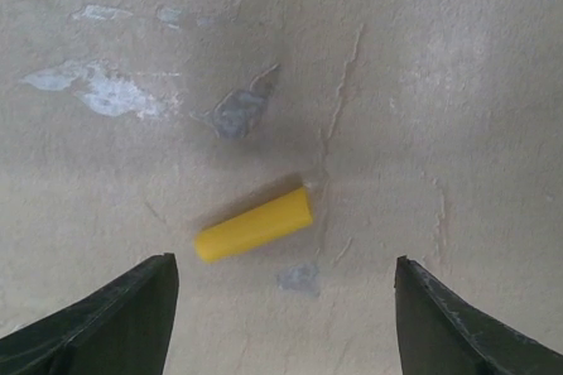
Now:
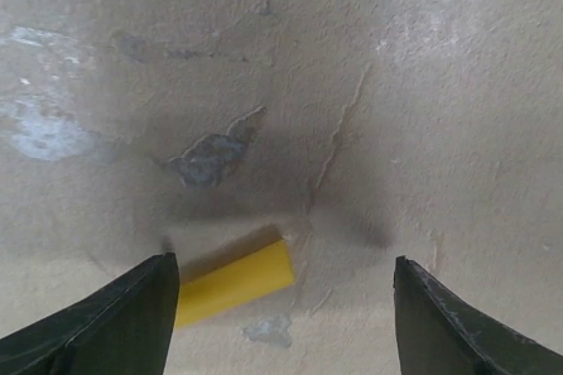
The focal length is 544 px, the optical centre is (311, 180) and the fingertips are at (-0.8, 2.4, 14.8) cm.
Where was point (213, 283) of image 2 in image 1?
[245, 224]
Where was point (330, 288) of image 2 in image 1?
[350, 236]
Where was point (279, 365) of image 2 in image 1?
[311, 315]
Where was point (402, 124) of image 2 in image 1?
[397, 77]
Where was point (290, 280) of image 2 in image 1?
[314, 226]
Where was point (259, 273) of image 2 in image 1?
[285, 218]
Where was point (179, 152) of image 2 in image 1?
[213, 106]
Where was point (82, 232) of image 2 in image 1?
[139, 180]
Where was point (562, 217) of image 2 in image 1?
[560, 167]
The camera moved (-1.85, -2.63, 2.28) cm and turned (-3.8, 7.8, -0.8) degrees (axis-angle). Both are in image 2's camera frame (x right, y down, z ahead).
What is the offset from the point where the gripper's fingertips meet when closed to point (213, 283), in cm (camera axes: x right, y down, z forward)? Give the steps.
Same point in image 1: (245, 224)
Lens distortion: small
Corrected for the turn = (245, 224) rotated by (3.8, -7.8, 0.8) degrees = (168, 187)
Disparity in y = 187 - 283 = -96 px
Pixels from centre = 187 - 180 = 7 px
Depth = (focal length × move down - pixels from centre × move ahead) / disparity = (544 × (-2.63) - 7 × 2.28) / (-96) = (-1430.72 - 15.96) / (-96) = -1446.68 / (-96) = 15.1 cm
Right of the camera = (x - centre x) × depth / focal length = (213 - 311) × 15.1 / 544 = -2.7 cm
Down from the camera = (y - centre y) × depth / focal length = (283 - 180) × 15.1 / 544 = 2.9 cm
From the fingertips = (right, down, depth) - fingertips = (-2.7, 2.9, 15.1) - (-0.8, 2.4, 14.8) = (-1.9, 0.5, 0.3) cm
Between the fingers? yes
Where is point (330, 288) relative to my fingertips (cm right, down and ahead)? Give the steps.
Same point in image 1: (350, 236)
Lens distortion: small
Corrected for the turn = (350, 236) rotated by (3.8, -7.8, 0.8) degrees = (275, 200)
Disparity in y = 200 - 288 = -88 px
Pixels from centre = 200 - 180 = 20 px
Depth = (focal length × move down - pixels from centre × move ahead) / disparity = (544 × (-2.63) - 20 × 2.28) / (-88) = (-1430.72 - 45.6) / (-88) = -1476.32 / (-88) = 16.8 cm
Right of the camera = (x - centre x) × depth / focal length = (330 - 311) × 16.8 / 544 = 0.6 cm
Down from the camera = (y - centre y) × depth / focal length = (288 - 180) × 16.8 / 544 = 3.3 cm
From the fingertips = (right, down, depth) - fingertips = (0.6, 3.3, 16.8) - (-0.8, 2.4, 14.8) = (1.4, 0.9, 2.0) cm
Between the fingers? no
